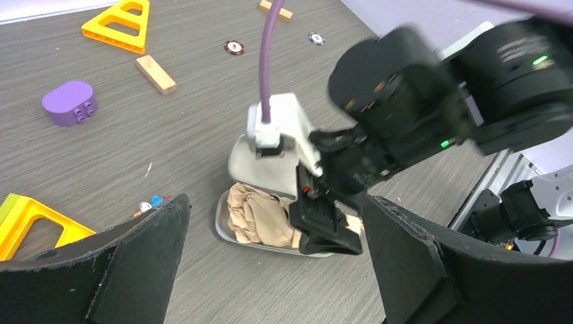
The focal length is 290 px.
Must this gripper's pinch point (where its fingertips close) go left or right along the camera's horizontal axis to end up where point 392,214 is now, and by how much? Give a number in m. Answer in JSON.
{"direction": "right", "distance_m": 0.044}

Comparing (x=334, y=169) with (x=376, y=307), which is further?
(x=376, y=307)

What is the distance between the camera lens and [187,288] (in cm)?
35.6

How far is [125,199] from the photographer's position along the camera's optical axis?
382mm

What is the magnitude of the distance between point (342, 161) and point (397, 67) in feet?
0.352

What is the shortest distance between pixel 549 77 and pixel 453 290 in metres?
0.177

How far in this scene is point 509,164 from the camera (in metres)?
0.688

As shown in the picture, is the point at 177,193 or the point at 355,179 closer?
the point at 355,179

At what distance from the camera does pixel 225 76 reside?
0.538m

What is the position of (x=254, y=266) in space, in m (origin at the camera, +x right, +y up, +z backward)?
(-0.043, -0.141, -0.393)

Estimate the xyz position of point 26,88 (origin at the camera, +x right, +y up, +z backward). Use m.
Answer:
(-0.369, 0.106, -0.410)

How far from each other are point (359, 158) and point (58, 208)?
0.360m

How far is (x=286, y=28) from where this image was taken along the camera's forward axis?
66.8 centimetres

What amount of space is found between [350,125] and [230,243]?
32.8cm

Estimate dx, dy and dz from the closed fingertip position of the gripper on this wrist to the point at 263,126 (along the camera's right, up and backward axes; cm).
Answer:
(-1.6, 4.8, -8.6)

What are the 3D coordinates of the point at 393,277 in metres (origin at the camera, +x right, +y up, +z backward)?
(0.040, -0.043, -0.109)

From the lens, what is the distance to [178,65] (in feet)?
1.689

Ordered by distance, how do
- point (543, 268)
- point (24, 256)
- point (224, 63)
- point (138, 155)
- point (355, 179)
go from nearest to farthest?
point (543, 268) → point (355, 179) → point (24, 256) → point (138, 155) → point (224, 63)

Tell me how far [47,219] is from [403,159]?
0.397 meters

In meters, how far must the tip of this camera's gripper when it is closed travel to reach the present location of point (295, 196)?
0.314

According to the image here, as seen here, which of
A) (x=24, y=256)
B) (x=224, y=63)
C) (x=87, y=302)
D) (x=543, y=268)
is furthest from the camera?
(x=224, y=63)

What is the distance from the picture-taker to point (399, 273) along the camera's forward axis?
103 millimetres

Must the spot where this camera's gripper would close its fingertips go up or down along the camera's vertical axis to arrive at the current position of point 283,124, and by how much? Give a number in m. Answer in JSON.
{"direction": "up", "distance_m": 0.050}

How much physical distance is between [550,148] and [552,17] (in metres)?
0.659

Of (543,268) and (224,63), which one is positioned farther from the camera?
(224,63)

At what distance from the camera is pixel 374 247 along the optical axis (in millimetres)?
129

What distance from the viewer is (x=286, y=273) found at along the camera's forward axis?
15.85 inches
